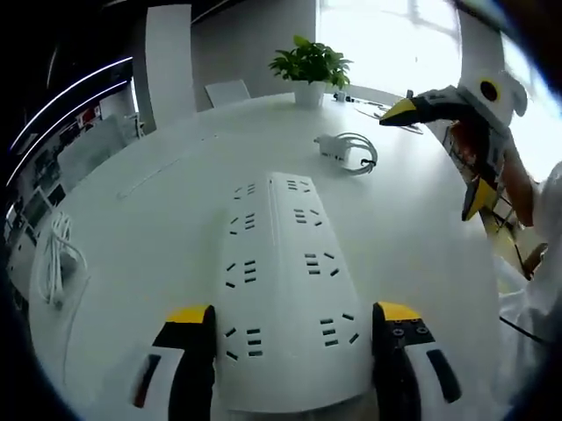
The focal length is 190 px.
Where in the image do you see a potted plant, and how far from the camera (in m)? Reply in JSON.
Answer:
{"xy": [307, 63], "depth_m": 0.581}

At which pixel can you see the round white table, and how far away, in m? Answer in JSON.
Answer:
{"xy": [158, 202], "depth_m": 0.224}

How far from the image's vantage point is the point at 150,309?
0.115 metres

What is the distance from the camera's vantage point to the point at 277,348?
7.9 centimetres

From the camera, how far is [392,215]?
19.5 centimetres

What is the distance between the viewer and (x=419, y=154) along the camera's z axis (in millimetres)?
354

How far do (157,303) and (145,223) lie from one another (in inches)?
4.97

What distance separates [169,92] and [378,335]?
2961mm

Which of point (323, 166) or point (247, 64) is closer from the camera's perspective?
point (323, 166)

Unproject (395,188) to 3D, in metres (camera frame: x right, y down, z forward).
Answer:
(0.156, -0.049, 0.238)

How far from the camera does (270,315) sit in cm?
9.3

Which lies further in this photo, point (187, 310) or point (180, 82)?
point (180, 82)

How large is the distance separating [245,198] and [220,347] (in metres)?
0.129

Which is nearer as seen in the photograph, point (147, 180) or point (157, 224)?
point (157, 224)

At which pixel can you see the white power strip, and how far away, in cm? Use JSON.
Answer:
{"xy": [281, 281], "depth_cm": 10.8}

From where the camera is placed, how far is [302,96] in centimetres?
72.1

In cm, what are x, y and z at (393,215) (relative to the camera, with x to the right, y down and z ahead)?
(12.4, -0.7, 19.5)

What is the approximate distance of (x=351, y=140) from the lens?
274 mm

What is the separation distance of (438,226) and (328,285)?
0.599ft

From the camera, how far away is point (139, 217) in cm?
20.0
